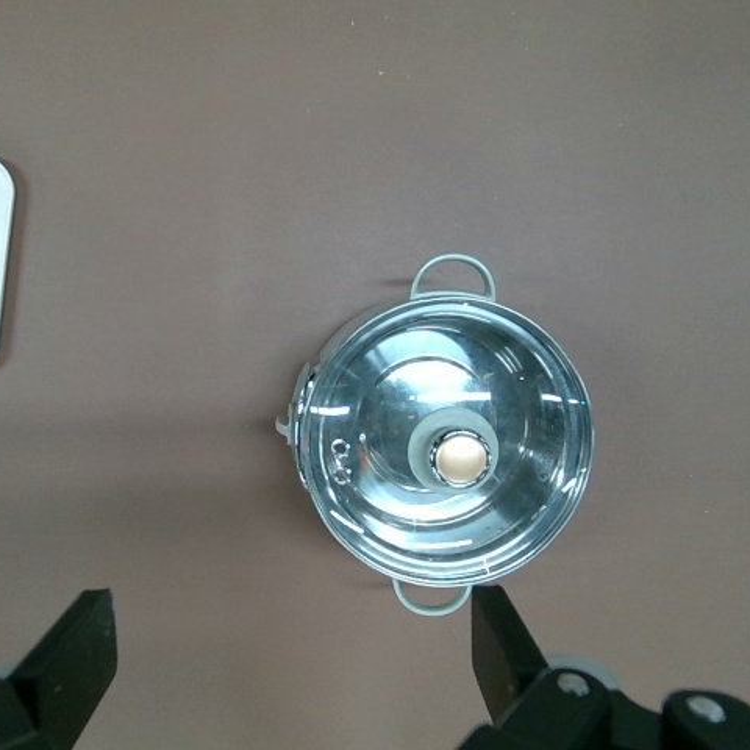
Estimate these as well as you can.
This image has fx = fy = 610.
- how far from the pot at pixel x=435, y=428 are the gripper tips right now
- 30.6 centimetres.
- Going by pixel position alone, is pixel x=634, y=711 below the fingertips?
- Yes.
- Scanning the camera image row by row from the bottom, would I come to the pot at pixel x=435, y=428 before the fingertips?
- No.
